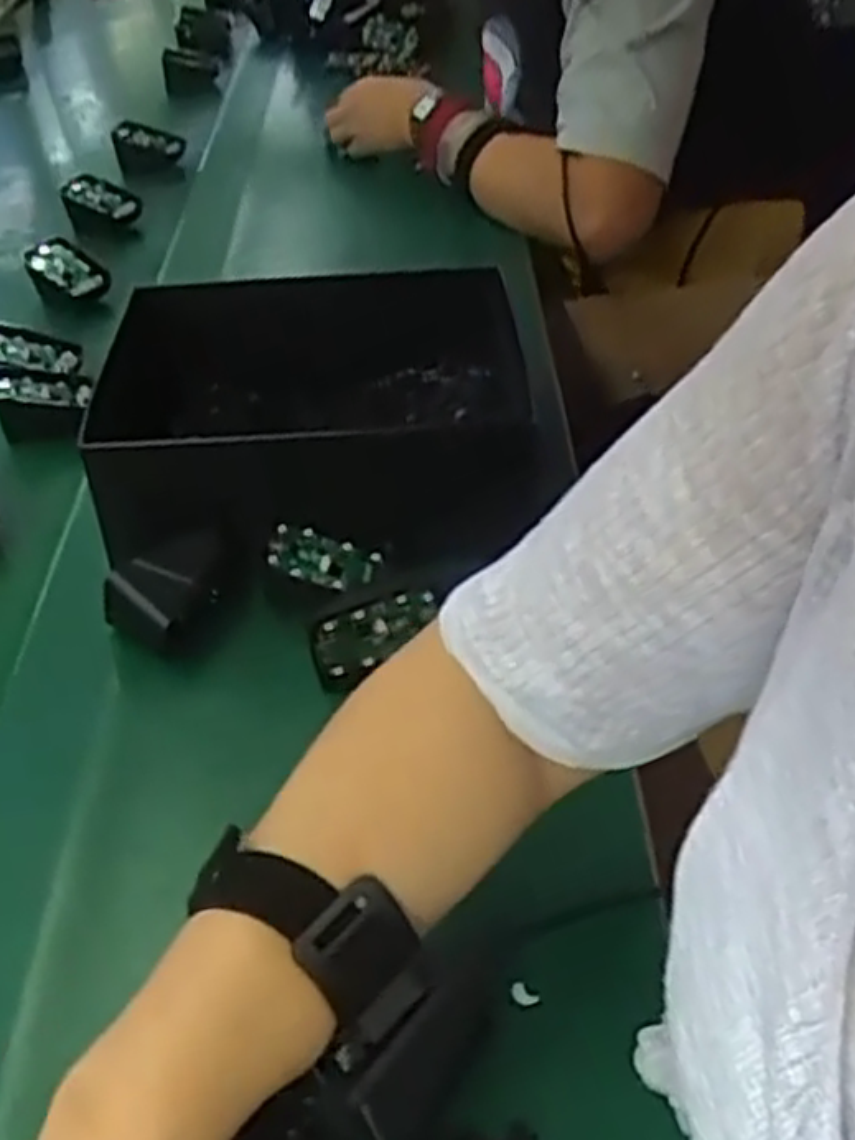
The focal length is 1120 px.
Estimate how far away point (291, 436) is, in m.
0.605
